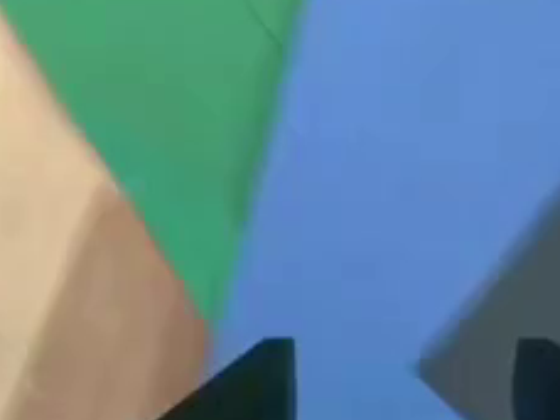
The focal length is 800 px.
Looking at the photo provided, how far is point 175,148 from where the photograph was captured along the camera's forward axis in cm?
13.8

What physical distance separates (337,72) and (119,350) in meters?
0.061

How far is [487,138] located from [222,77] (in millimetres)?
50

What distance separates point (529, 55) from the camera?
150mm

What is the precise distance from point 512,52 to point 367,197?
0.131 feet

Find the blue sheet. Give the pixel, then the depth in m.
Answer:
(462,178), 0.146 m

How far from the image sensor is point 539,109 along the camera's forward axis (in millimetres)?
150

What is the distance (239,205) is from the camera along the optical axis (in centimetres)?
13.9

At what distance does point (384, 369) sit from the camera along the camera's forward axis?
0.463 ft

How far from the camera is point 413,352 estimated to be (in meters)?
0.142

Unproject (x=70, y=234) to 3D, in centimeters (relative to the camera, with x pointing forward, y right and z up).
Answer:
(13.4, -3.4, -0.4)

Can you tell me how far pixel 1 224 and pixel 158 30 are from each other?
0.136 feet

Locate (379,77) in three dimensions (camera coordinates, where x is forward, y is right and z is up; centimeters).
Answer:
(14.5, 1.8, 2.4)

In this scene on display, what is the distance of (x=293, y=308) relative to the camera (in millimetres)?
139

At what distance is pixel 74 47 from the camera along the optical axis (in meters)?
0.137
